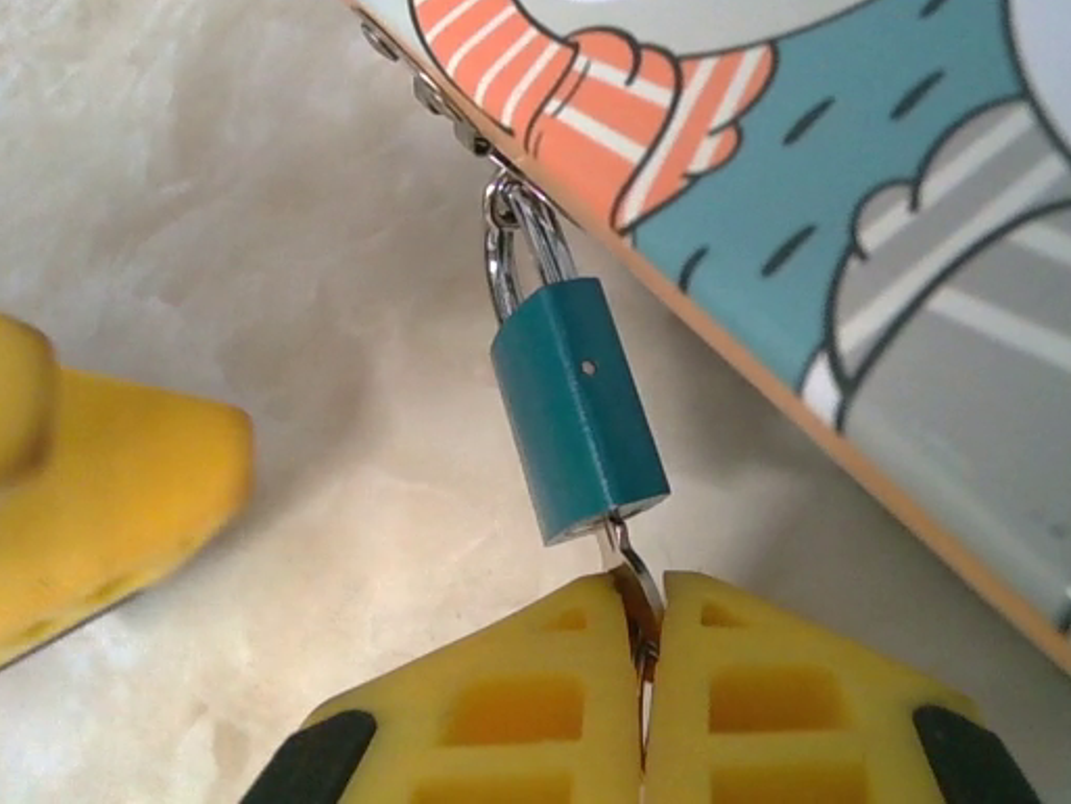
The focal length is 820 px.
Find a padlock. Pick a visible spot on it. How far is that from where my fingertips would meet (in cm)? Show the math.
Where the fingertips would meet: at (634, 622), depth ≈ 9.3 cm
Padlock: at (589, 454), depth ≈ 8.3 cm
Ahead = object depth - fingertip depth = 8.3 - 9.3 = -1.0 cm
Right of the fingertips ≈ -0.5 cm
Down from the fingertips ≈ -2.1 cm
Distance = √(ahead² + right² + down²) = √((-1.0)² + (-0.5)² + (-2.1)²) = 2.4 cm
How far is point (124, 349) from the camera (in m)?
0.199
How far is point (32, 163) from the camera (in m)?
0.272
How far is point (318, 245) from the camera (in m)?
0.182
